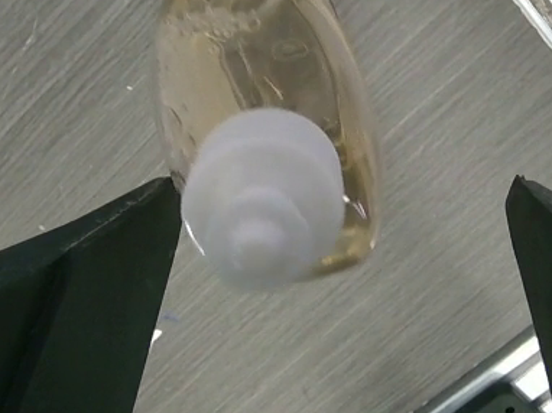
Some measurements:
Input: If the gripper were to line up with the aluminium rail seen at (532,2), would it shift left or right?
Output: Right.
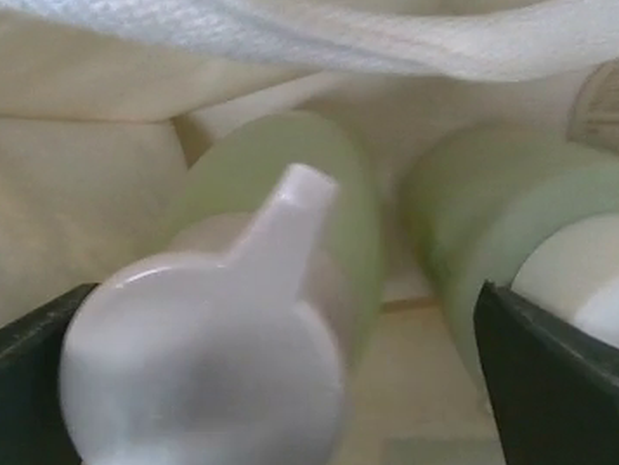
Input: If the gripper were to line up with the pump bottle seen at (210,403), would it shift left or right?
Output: Left.
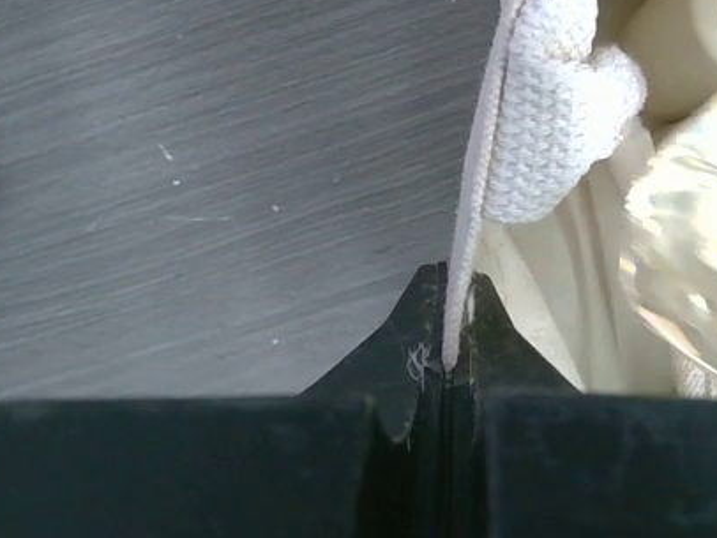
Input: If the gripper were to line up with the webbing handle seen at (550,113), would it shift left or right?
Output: Right.
